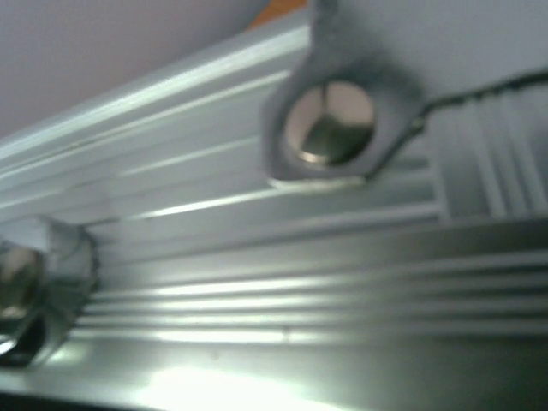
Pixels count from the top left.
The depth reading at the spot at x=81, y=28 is 38.2cm.
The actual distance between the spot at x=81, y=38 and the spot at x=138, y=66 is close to 7.1cm.
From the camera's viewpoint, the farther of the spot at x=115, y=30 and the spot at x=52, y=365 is the spot at x=115, y=30.
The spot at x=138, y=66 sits 44.2cm from the camera.
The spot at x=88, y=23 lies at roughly 38.3cm from the camera.
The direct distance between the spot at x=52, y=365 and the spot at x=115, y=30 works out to 38.9cm.
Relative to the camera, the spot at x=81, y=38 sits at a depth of 38.8cm.
